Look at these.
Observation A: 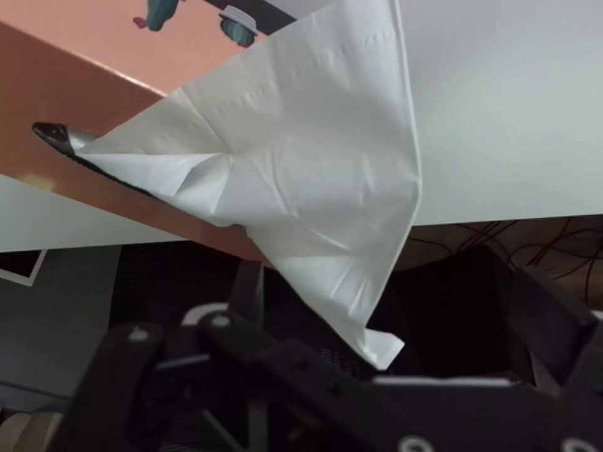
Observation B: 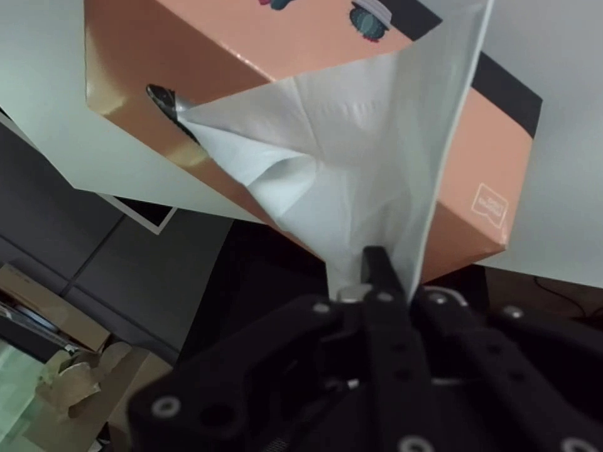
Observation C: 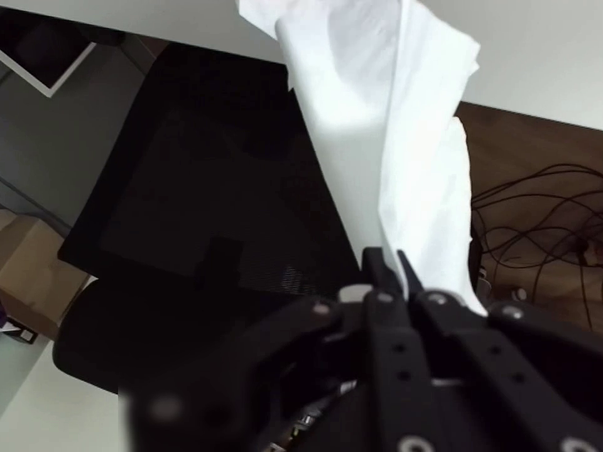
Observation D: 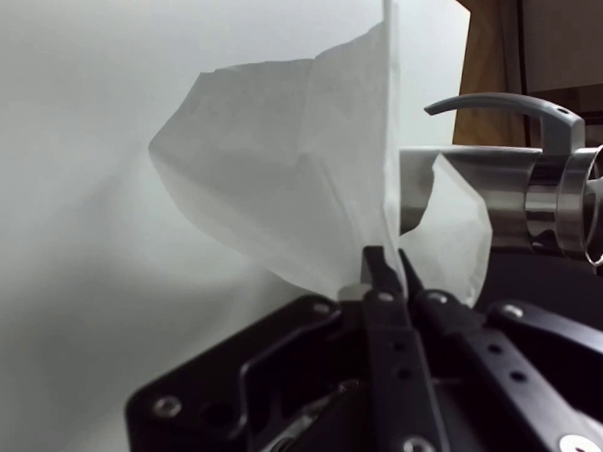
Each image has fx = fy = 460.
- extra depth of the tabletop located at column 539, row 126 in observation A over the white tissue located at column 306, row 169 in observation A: 171 millimeters
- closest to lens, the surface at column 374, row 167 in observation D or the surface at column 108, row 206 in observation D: the surface at column 374, row 167 in observation D
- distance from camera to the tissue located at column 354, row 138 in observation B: 185 millimeters
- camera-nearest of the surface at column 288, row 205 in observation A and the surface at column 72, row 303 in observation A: the surface at column 288, row 205 in observation A
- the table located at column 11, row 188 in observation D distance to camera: 287 millimeters
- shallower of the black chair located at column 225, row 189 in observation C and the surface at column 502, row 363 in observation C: the surface at column 502, row 363 in observation C
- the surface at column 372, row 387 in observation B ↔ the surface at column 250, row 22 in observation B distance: 182 millimeters
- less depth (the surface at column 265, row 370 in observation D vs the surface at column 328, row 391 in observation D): the surface at column 265, row 370 in observation D
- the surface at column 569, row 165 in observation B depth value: 317 millimeters
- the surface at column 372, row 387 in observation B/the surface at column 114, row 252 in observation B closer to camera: the surface at column 372, row 387 in observation B
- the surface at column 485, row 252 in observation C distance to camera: 1986 millimeters
